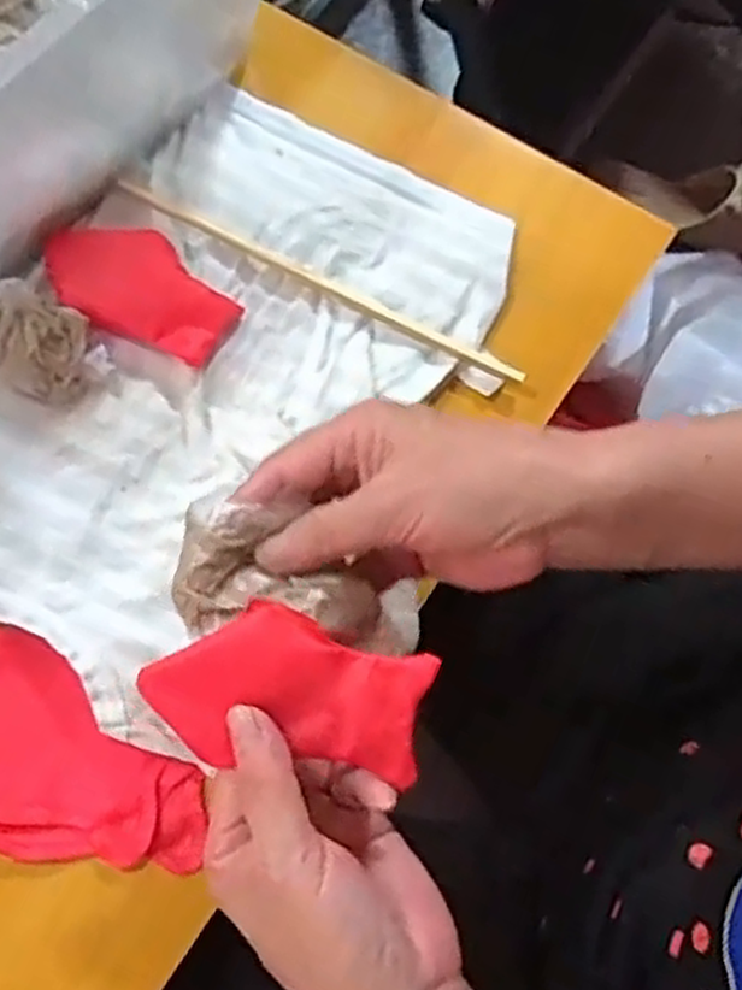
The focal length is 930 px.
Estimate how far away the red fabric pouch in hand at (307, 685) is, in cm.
33.6
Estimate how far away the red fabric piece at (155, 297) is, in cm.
46.4
